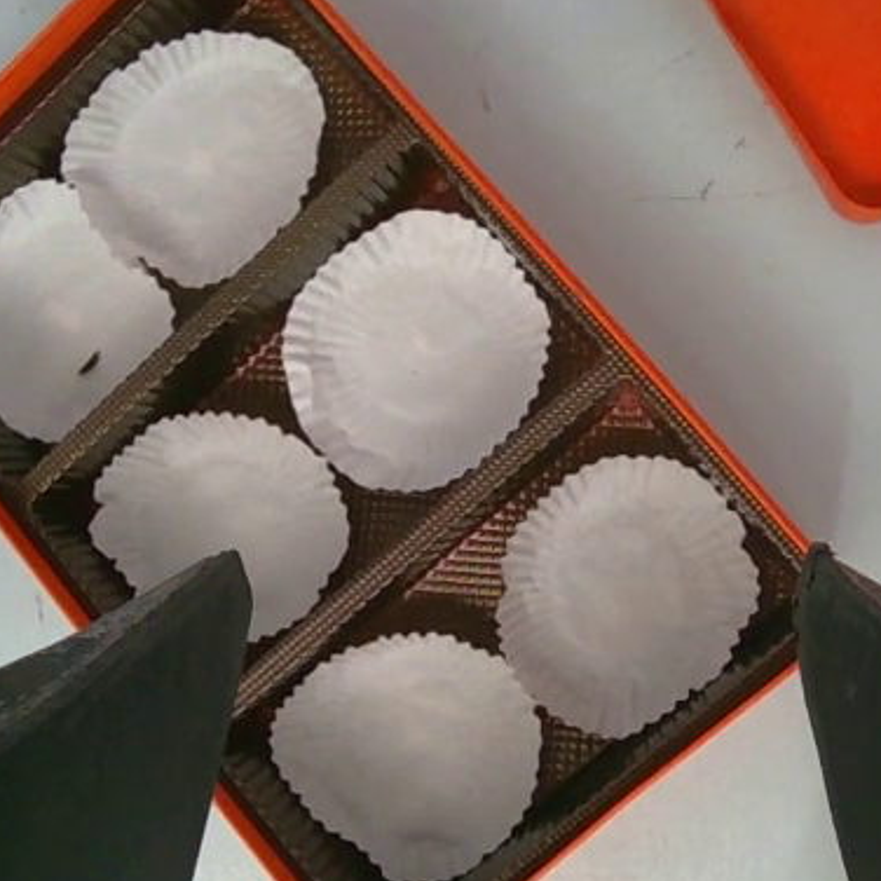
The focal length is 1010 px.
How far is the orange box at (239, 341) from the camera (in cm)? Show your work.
True span ≈ 31.8 cm
Edges: (13, 64), (619, 807)
Span in pixels = √((619 − 13)² + (807 − 64)²) = 959 px
Depth = focal length × true span ÷ span in pixels = 1010 × 31.8 ÷ 959 = 33.5 cm
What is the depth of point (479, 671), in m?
0.357
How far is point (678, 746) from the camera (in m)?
0.316
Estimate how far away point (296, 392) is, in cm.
36.8
